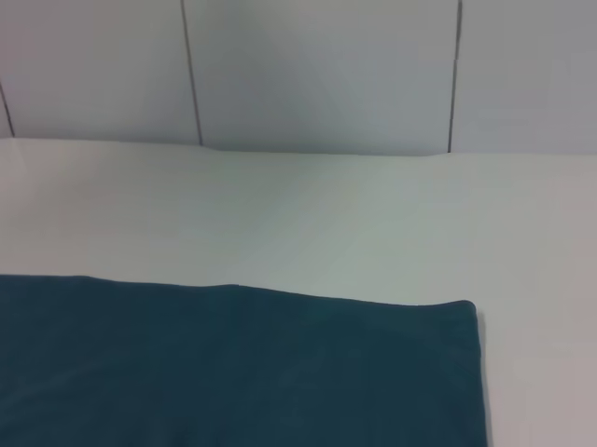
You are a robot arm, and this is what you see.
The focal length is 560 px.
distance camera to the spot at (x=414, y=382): 39 cm.
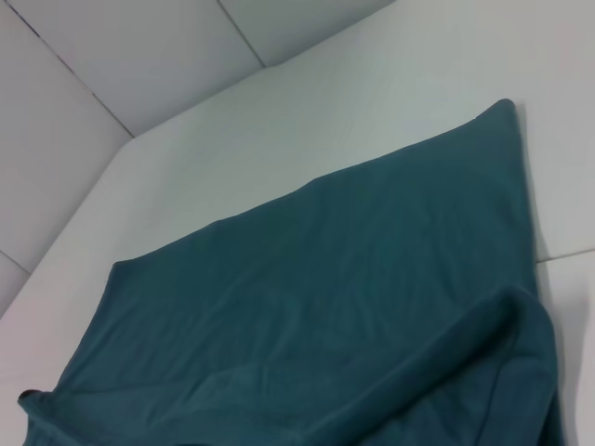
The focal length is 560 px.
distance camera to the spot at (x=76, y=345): 69 cm.
